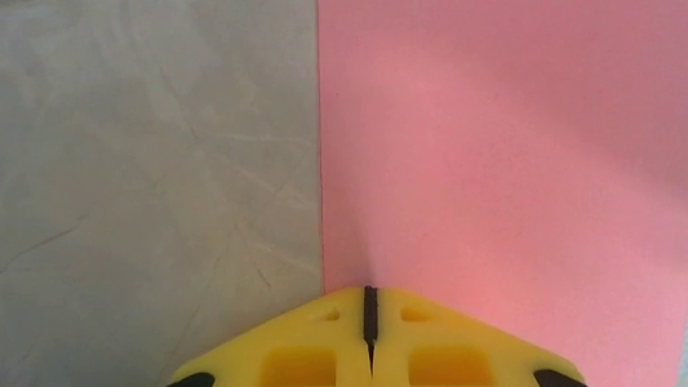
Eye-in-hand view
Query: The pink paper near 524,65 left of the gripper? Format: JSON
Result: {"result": false}
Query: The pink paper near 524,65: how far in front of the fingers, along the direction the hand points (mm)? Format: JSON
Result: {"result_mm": 25}
